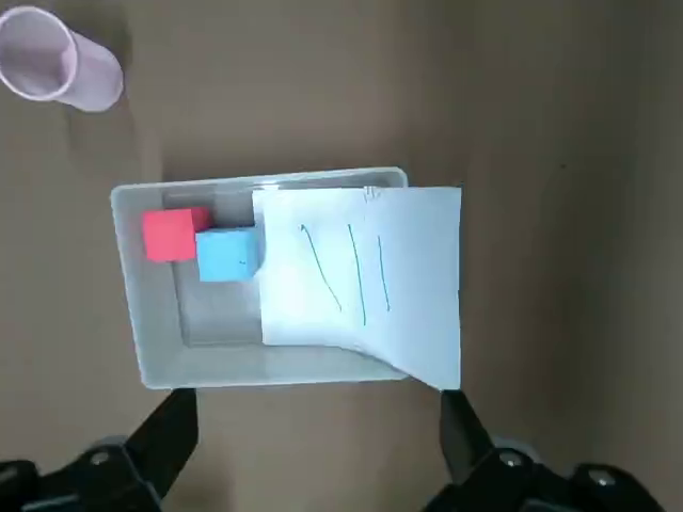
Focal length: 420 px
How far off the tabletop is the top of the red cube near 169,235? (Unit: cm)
6.4 cm.
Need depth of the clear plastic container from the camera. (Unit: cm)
57.8 cm.
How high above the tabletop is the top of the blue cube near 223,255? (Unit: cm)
6.5 cm.
